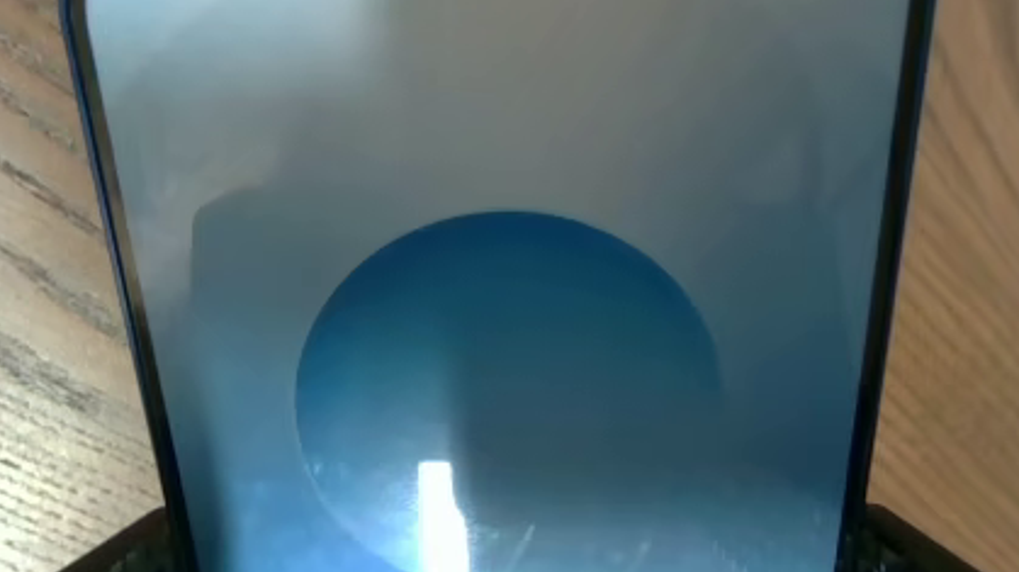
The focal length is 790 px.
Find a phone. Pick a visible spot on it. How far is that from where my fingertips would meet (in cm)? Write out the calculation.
Where the fingertips would meet: pixel (494, 558), depth ≈ 9.5 cm
Phone: pixel (504, 118), depth ≈ 7.1 cm
Forward = object depth - fingertip depth = 7.1 - 9.5 = -2.4 cm
Right of the fingertips ≈ 0.1 cm
Down from the fingertips ≈ -4.8 cm
Total distance = sqrt(forward^2 + right^2 + down^2) = sqrt((-2.4)^2 + 0.1^2 + (-4.8)^2) = 5.4 cm
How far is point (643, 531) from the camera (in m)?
0.085
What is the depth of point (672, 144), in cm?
7.1
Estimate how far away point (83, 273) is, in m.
0.167
